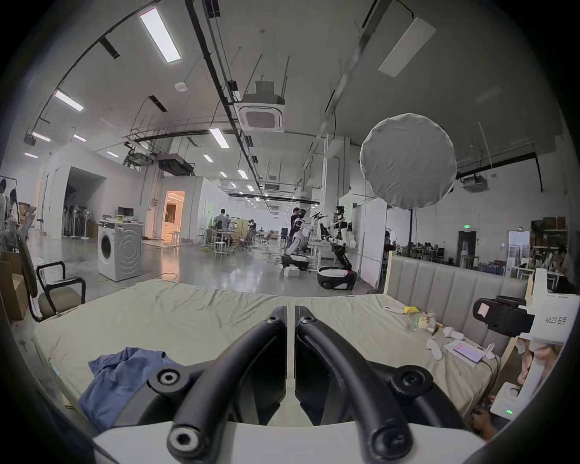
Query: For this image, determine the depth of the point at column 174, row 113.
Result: 4613 mm
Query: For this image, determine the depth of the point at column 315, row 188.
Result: 7814 mm
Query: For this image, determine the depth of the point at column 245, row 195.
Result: 7394 mm
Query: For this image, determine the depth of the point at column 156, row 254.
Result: 3862 mm
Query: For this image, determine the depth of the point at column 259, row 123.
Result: 3255 mm
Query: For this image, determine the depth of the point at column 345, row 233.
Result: 2878 mm
